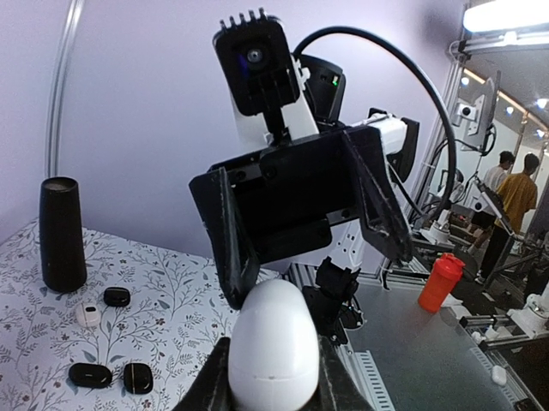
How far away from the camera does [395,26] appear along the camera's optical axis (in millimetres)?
609

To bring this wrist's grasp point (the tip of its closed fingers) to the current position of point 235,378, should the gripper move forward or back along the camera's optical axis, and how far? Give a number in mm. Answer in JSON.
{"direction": "back", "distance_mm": 29}

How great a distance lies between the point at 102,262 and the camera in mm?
583

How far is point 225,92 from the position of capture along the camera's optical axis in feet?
2.113

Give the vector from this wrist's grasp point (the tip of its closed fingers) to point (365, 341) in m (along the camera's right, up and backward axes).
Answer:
(0.205, -0.254, -0.475)

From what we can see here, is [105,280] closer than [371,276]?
Yes

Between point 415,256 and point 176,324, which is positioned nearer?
point 176,324

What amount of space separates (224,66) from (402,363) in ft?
2.088

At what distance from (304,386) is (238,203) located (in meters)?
0.127

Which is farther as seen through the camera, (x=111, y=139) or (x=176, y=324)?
(x=111, y=139)

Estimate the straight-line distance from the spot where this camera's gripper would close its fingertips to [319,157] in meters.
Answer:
0.107

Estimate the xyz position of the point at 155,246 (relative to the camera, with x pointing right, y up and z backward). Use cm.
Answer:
(-32.3, -12.4, -76.6)

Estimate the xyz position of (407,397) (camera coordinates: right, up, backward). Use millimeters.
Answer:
(254, -369, -423)

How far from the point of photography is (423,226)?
139.1 centimetres

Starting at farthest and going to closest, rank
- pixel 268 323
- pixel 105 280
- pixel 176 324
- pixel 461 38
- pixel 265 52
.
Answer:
pixel 461 38, pixel 105 280, pixel 176 324, pixel 265 52, pixel 268 323

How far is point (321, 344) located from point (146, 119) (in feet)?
2.305

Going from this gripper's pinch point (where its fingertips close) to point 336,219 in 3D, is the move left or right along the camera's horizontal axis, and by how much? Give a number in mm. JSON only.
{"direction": "right", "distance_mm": 41}

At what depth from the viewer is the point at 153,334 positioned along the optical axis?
45.0cm

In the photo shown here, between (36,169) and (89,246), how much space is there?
0.875 ft

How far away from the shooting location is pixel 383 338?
0.586 metres

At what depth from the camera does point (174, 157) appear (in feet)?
2.265

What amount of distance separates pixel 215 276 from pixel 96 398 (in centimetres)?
40.7

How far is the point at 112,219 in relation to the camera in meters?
0.736

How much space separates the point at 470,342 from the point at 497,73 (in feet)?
2.357

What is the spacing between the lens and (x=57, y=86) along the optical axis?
583 mm

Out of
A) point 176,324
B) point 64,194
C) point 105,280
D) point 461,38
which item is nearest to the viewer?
point 64,194

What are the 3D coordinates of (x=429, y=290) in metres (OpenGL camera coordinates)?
(0.452, -0.256, -0.731)
